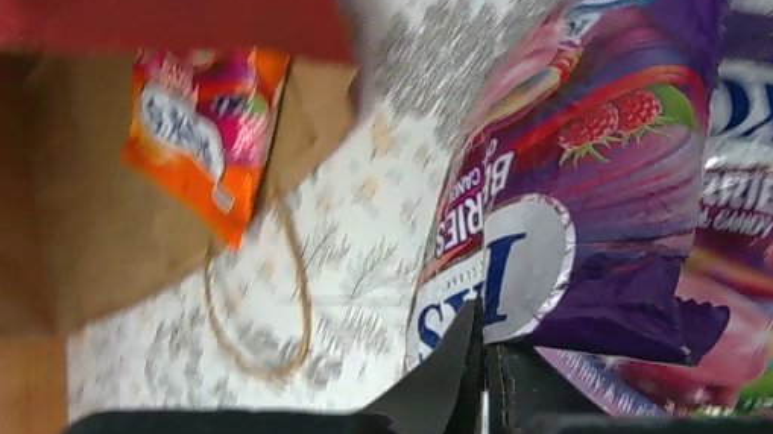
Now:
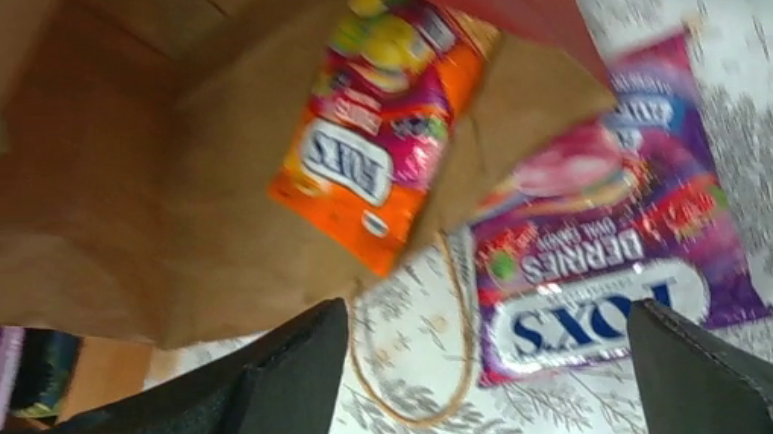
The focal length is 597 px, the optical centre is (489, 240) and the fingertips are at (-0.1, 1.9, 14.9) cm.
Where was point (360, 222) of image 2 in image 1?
[210, 196]
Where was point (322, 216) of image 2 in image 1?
[174, 185]
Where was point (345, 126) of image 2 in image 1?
[174, 96]
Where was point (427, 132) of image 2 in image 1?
[247, 112]
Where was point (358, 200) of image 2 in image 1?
[201, 174]
